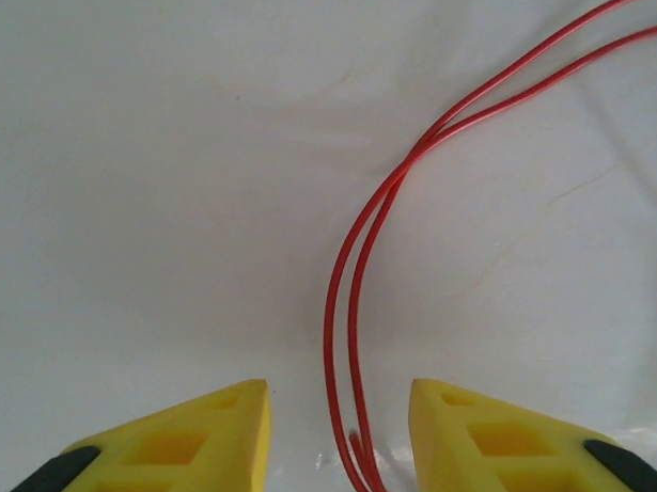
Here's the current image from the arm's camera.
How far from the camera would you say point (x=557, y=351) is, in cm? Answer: 14.6 centimeters
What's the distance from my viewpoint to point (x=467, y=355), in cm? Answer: 15.0 centimeters
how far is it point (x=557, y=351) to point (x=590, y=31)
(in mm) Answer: 113 millimeters
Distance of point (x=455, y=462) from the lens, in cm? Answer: 6.0 centimeters
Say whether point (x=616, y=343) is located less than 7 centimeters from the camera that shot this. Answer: no
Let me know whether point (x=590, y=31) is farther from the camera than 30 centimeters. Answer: no
